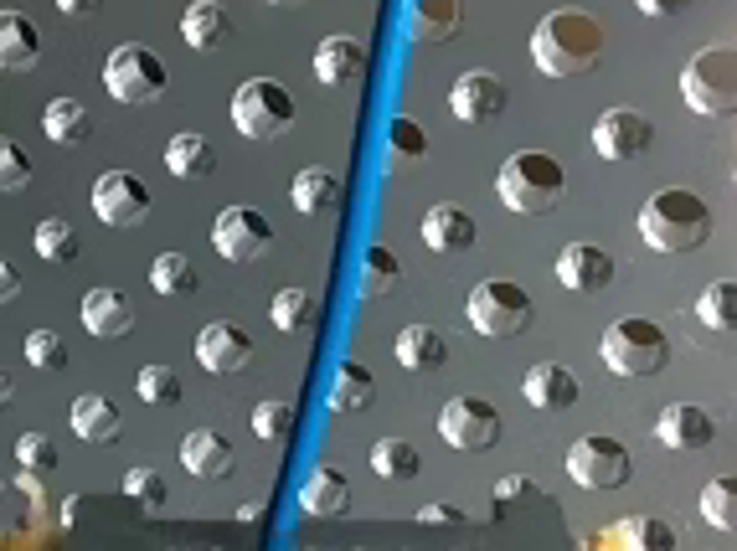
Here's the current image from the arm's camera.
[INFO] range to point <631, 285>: 8.7 inches
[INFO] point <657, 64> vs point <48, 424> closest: Point <657, 64>
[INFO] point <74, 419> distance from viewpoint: 10.1 inches
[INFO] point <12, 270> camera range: 9.8 inches
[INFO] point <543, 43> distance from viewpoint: 8.3 inches
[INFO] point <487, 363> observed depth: 9.1 inches
